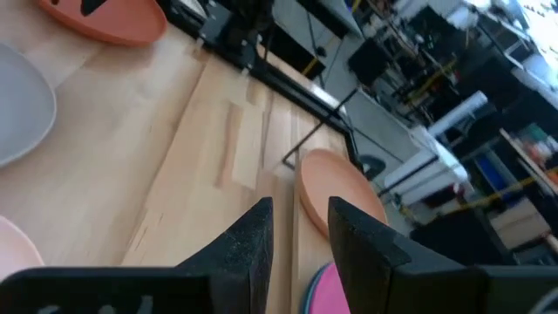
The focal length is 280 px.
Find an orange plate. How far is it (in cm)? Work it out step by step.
Pixel: (126, 22)
Edge pixels: (63, 23), (166, 23)
Apparent size = 166 − 63 = 103 px
True size ≈ 16.1 cm
Depth = focal length × true size / apparent size = 280 × 16.1 / 103 = 43.8 cm
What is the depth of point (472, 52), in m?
3.772
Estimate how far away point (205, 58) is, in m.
0.546
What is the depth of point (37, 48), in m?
0.330
